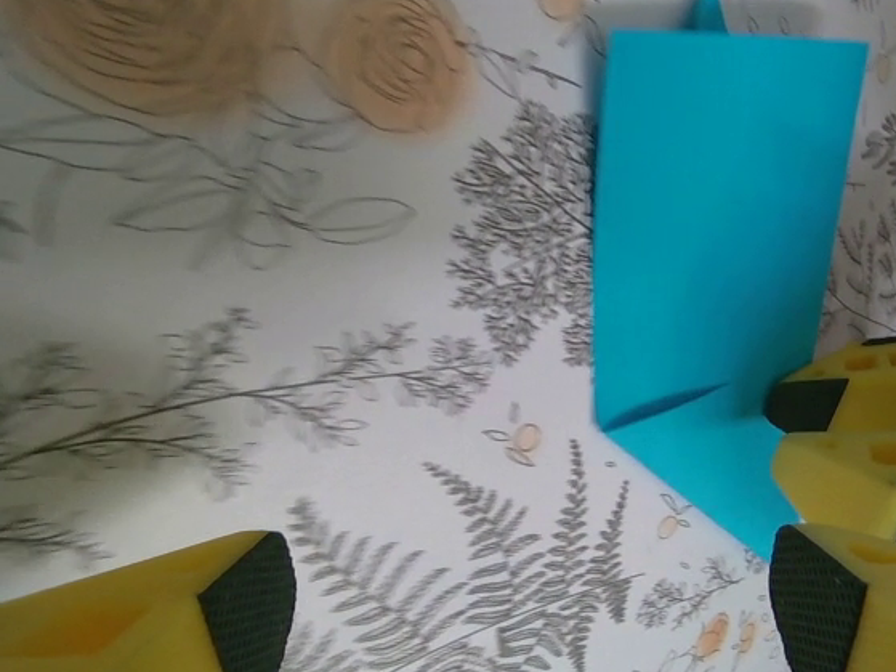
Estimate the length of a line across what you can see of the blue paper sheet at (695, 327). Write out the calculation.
Actual size ~ 13.0 cm
Edge pixels: (671, 486), (740, 36)
Apparent size = sqrt((740 - 671)**2 + (486 - 36)**2) = 455 px
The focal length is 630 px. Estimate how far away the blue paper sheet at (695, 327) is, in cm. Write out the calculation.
Distance from the camera = focal length * actual size / apparent size = 630 * 13.0 / 455 = 18.0 cm
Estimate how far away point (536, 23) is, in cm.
13.3
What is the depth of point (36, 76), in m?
0.086
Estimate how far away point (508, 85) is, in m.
0.132
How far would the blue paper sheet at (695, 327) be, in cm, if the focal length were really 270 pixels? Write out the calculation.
Distance from the camera = focal length * actual size / apparent size = 270 * 13.0 / 455 = 7.7 cm
